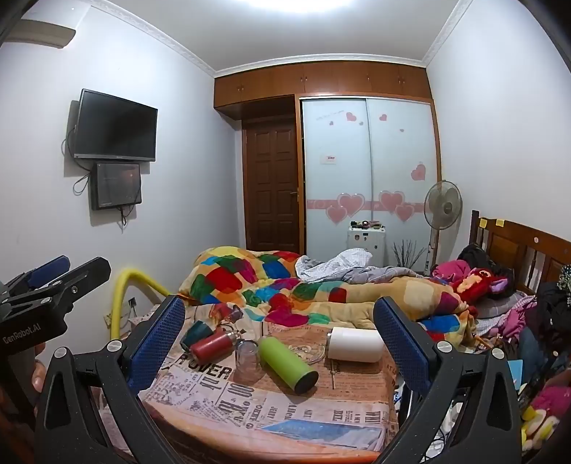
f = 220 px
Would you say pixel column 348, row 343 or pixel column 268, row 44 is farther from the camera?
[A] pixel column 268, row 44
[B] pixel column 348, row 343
[A]
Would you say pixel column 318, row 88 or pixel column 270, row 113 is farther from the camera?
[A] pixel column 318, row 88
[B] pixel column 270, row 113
[B]
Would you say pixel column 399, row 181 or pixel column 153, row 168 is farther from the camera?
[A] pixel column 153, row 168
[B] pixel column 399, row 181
[B]
